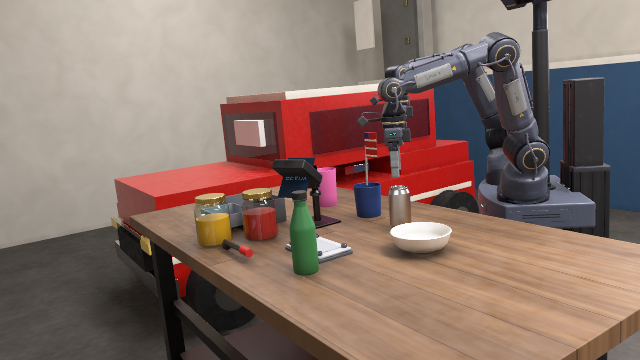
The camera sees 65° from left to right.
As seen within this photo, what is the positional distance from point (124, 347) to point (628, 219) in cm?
399.8

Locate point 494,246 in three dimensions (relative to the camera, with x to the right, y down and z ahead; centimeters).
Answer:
(42.6, 16.2, 122.4)

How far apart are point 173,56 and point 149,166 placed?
4.281ft

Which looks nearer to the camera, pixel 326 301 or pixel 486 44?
pixel 326 301

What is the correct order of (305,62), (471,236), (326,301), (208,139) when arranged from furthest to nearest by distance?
1. (305,62)
2. (208,139)
3. (471,236)
4. (326,301)

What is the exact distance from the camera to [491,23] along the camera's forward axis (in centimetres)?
549.9

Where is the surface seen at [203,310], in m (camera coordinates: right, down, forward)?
(-0.635, 0.711, 2.728)

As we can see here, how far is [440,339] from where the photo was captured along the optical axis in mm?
808

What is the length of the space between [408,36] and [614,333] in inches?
224.78

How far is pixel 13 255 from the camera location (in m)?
4.75

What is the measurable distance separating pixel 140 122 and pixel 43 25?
4.379ft

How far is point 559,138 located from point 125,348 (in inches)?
166.62

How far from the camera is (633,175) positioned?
14.360 feet

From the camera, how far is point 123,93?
18.188 feet

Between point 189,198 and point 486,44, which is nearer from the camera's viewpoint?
point 486,44

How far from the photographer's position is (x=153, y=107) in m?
5.74

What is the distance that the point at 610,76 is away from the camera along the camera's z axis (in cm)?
439.6

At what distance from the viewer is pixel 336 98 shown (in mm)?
3342

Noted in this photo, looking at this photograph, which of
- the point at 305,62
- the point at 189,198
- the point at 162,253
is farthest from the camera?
the point at 305,62

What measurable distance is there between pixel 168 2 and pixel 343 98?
335.2 cm

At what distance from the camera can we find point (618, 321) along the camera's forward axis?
0.82 m

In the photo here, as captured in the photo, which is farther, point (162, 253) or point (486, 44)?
point (162, 253)

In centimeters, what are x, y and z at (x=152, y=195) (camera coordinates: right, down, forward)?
(-92.4, 8.6, 276.3)
